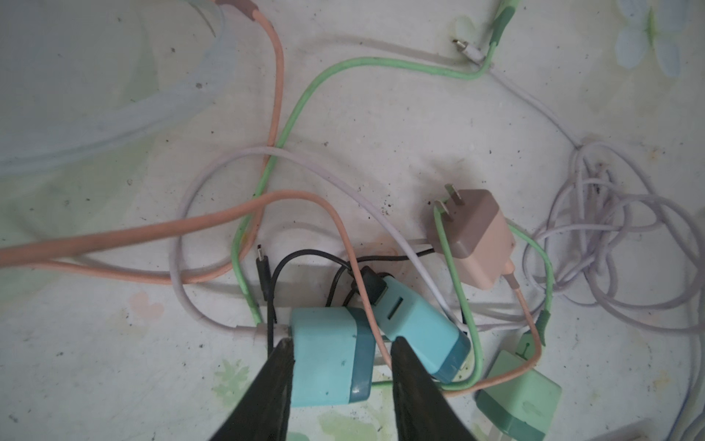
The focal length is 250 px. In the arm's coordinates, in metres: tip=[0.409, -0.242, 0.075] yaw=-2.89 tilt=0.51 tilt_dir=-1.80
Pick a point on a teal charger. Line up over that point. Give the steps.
Teal charger: pixel (331, 333)
Spot straight below the gripper: (322, 311)
Gap right in the image ≈ 0.004 m
Gap up in the image ≈ -0.008 m
Image right, in the arm's axes = (cos(yaw), sin(yaw)) = (cos(-2.89), sin(-2.89)) = (-0.969, -0.249)
Image up, in the arm's axes = (-sin(yaw), cos(yaw)) = (0.249, -0.969)
Move = gap right · image right + gap up · image up = 0.004 · (-0.969, -0.249) + (-0.008) · (0.249, -0.969) = (-0.006, 0.007) m
New position = tip + move = (0.409, -0.242) + (-0.006, 0.007) = (0.403, -0.235) m
Length of the move = √((-0.006)² + 0.007²) = 0.009 m
Already lined up (within 0.02 m)? 0.009 < 0.02, so yes
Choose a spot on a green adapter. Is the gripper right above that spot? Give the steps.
Green adapter: pixel (520, 403)
Spot straight below the gripper: (322, 311)
Gap right in the image ≈ 0.133 m
Gap up in the image ≈ -0.070 m
Image right, in the arm's axes = (cos(yaw), sin(yaw)) = (cos(-2.89), sin(-2.89)) = (-0.969, -0.249)
Image up, in the arm's axes = (-sin(yaw), cos(yaw)) = (0.249, -0.969)
Move = gap right · image right + gap up · image up = 0.133 · (-0.969, -0.249) + (-0.070) · (0.249, -0.969) = (-0.146, 0.035) m
New position = tip + move = (0.409, -0.242) + (-0.146, 0.035) = (0.263, -0.207) m
Length of the move = √((-0.146)² + 0.035²) = 0.150 m
Lined up (within 0.02 m)? 0.150 ≥ 0.02, so no
